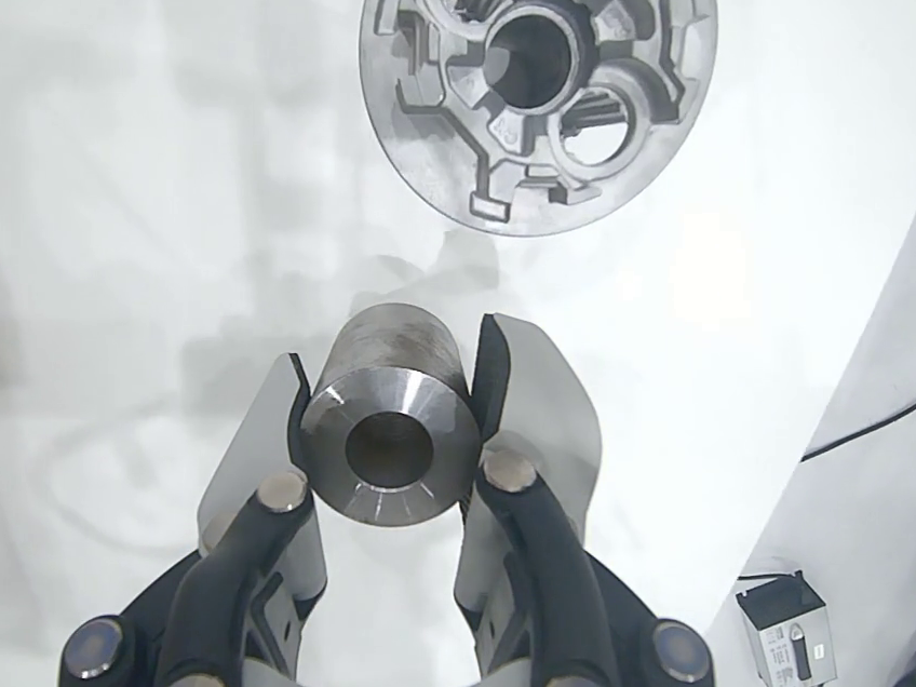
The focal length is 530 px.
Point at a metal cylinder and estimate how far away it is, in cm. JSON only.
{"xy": [389, 428], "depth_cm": 10.2}
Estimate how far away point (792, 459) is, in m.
0.18
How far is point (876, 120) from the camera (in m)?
0.14
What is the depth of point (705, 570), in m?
0.20
